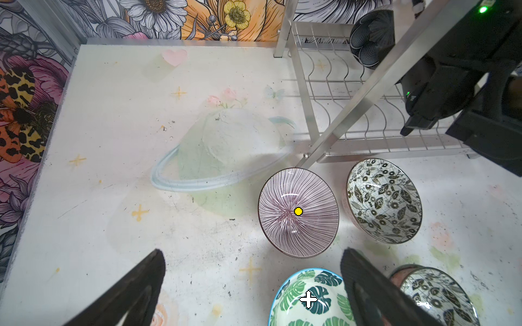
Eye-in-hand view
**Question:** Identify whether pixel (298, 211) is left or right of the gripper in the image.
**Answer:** right

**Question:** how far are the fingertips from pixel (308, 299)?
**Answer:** approx. 0.221 m

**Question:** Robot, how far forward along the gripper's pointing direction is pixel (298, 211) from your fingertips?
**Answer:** approx. 0.164 m

